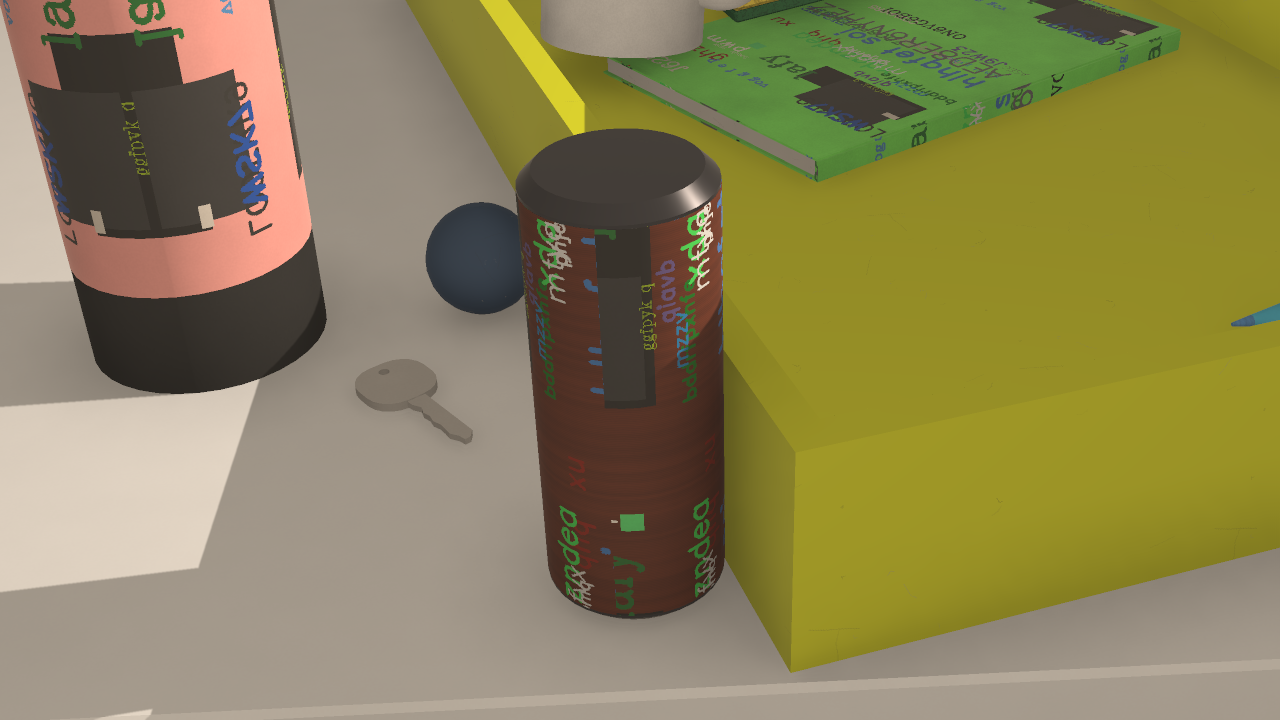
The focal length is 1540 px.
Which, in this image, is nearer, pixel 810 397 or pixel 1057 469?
pixel 1057 469

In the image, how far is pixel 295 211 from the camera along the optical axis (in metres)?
0.56

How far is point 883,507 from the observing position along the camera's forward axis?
1.324 ft

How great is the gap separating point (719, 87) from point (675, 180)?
1.223ft

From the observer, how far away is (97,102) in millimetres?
496

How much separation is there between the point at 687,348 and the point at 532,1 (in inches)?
21.24

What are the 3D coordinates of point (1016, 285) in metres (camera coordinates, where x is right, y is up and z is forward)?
(0.146, 0.029, 0.594)

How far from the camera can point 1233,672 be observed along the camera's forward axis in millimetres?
422

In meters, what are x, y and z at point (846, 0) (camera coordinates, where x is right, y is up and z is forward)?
(0.113, 0.197, 0.842)

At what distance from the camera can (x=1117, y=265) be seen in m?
0.60

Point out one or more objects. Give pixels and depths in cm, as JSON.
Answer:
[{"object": "book", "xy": [887, 71], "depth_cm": 75.4}, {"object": "ball", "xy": [476, 258], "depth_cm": 56.8}]

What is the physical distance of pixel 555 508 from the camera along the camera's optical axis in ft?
1.42

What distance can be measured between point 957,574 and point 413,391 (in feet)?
0.70

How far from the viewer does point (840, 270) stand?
0.61m

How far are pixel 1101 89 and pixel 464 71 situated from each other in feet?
1.02

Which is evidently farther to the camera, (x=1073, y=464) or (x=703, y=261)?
(x=1073, y=464)

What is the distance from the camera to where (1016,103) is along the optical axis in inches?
28.92

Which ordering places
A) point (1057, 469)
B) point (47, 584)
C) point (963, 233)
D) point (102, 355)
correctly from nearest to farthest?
point (1057, 469) → point (47, 584) → point (102, 355) → point (963, 233)
